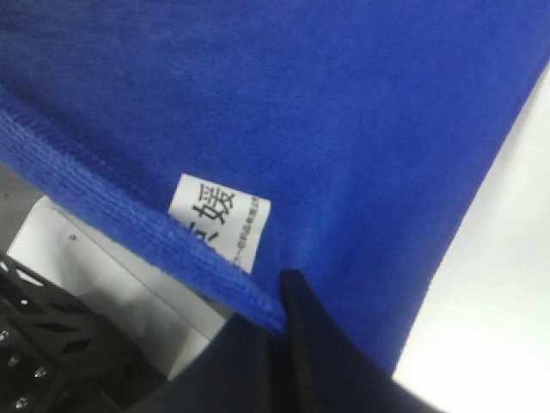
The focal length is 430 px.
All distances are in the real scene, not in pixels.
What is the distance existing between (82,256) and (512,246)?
57.7 centimetres

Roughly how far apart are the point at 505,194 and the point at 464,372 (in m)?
0.141

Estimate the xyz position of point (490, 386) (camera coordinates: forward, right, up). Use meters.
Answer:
(0.332, 0.165, -0.149)

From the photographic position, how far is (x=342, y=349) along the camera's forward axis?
7.9 centimetres

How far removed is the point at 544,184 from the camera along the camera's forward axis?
315 mm

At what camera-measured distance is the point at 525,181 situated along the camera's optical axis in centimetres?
31.9

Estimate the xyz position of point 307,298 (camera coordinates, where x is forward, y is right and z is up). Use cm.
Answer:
(9.9, 0.7, -2.5)

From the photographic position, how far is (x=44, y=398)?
1.342 feet

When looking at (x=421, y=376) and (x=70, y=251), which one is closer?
(x=421, y=376)

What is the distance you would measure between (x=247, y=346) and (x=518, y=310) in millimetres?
314

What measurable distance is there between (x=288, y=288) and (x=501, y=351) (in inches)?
11.71

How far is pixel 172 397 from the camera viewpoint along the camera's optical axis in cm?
6.3

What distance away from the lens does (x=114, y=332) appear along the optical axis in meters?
0.620

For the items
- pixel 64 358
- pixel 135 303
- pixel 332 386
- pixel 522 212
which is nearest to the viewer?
pixel 332 386

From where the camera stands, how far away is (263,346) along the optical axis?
0.263 ft

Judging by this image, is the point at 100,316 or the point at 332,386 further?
the point at 100,316

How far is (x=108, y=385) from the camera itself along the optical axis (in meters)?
0.491

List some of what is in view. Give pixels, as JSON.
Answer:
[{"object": "small white tag", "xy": [219, 219]}]
